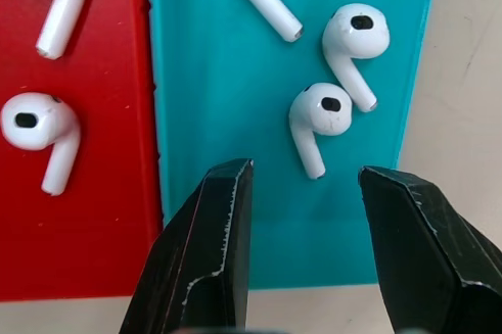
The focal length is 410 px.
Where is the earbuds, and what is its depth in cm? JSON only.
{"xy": [316, 115], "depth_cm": 10.6}
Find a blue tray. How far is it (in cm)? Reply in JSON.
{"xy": [203, 60], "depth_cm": 10.6}
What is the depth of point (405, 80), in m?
0.114
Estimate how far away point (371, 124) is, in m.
0.118
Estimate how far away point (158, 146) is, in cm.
11.0
